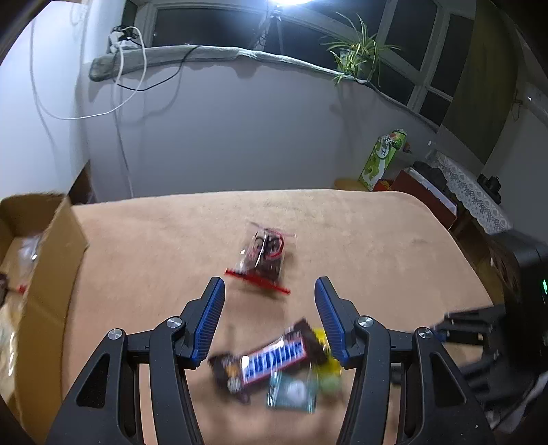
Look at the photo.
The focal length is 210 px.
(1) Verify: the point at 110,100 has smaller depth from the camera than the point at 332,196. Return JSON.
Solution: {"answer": false}
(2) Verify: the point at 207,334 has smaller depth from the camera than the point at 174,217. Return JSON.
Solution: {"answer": true}
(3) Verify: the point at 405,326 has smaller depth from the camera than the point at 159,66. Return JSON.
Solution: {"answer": true}
